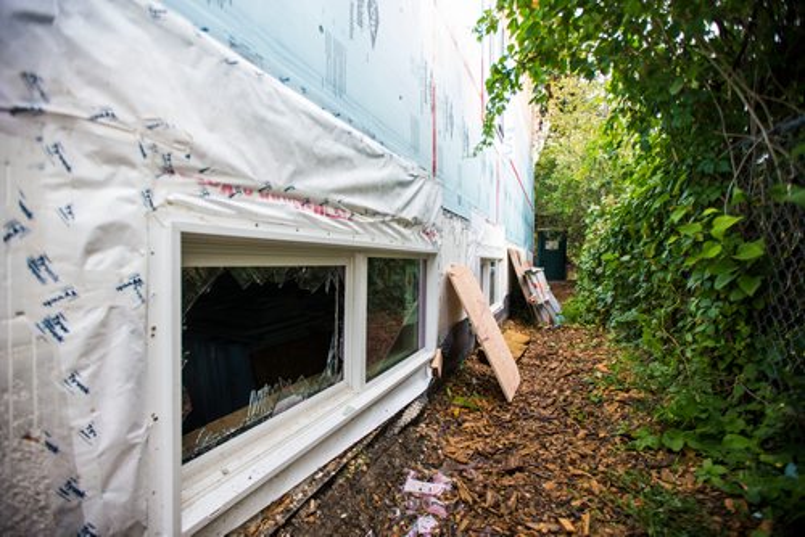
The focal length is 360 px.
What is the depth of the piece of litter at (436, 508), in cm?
215.2
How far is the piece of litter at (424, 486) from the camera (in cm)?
232.0
